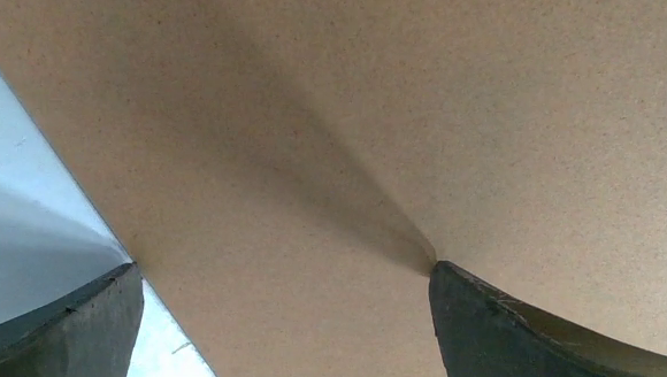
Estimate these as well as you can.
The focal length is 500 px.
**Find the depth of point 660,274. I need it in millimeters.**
Around 162 millimeters.

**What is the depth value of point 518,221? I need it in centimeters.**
Around 14.8 centimeters.

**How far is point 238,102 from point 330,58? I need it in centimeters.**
Around 2.5 centimeters.

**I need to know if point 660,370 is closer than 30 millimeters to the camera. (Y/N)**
N.

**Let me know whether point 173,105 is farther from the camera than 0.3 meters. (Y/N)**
N.

